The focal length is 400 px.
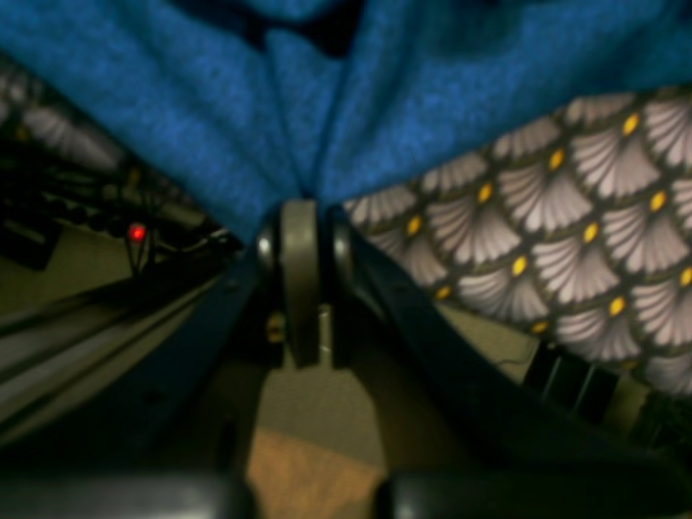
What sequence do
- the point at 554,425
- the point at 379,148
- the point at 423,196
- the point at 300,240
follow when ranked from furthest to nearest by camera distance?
the point at 423,196, the point at 379,148, the point at 300,240, the point at 554,425

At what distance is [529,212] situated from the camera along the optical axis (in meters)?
0.144

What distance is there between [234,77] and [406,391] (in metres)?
0.098

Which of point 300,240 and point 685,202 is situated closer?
point 300,240

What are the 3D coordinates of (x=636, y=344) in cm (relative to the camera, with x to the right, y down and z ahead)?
(10.5, 3.1, 15.1)

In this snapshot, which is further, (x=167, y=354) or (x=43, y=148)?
(x=43, y=148)

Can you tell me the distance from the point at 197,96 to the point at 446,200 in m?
0.089

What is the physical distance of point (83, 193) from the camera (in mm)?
827

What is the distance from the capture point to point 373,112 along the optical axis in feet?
0.375

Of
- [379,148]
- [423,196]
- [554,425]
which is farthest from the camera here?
[423,196]

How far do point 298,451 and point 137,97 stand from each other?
941mm

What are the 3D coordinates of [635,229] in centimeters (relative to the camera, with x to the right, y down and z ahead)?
(10.3, -1.1, 14.7)

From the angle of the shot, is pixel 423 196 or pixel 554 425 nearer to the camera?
pixel 554 425

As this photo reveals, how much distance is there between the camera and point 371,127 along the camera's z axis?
0.116 m

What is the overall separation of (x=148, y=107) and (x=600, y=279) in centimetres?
16.0

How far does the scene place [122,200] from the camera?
82.3cm

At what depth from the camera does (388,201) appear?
0.143 metres

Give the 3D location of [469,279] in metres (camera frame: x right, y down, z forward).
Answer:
(0.044, 0.007, 0.144)

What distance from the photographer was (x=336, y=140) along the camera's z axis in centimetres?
11.4

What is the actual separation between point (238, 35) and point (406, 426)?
4.46 inches

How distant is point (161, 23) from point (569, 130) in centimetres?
13.6

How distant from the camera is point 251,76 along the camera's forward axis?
11.5cm

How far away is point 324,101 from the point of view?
117 mm
